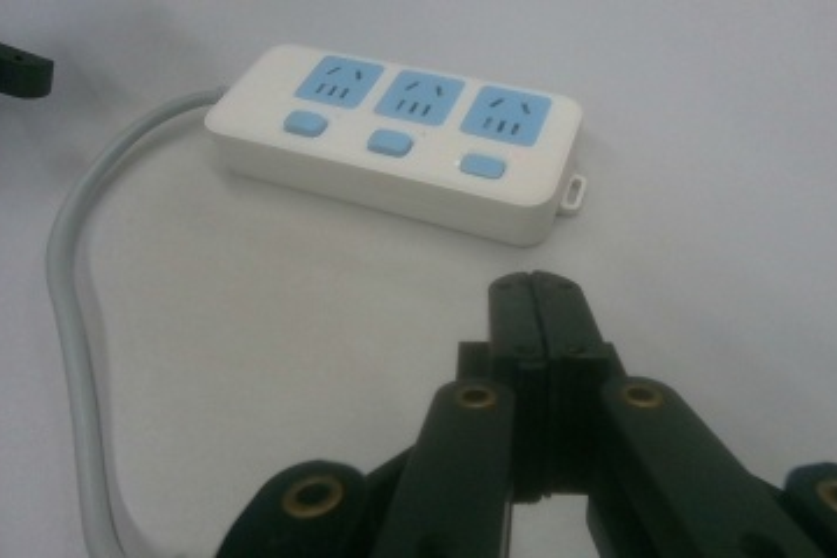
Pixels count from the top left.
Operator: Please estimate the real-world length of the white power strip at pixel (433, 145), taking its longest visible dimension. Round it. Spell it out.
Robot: eighteen centimetres
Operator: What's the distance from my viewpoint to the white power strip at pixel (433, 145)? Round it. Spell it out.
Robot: twenty-two centimetres
